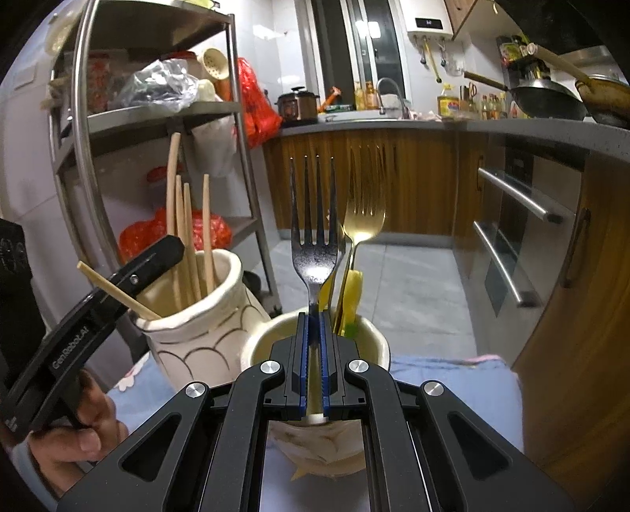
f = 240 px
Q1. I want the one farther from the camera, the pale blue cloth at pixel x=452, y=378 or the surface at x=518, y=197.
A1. I think the surface at x=518, y=197.

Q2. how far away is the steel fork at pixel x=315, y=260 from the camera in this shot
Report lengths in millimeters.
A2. Somewhere near 131 millimeters.

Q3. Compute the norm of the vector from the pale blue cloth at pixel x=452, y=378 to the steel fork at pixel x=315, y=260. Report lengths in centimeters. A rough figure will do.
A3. Approximately 19 centimeters.

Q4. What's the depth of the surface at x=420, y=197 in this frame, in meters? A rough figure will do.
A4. Roughly 1.31 meters from the viewpoint.

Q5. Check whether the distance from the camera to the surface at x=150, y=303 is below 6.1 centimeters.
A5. No.

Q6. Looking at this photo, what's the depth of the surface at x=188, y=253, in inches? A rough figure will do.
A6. I'd say 6 inches.

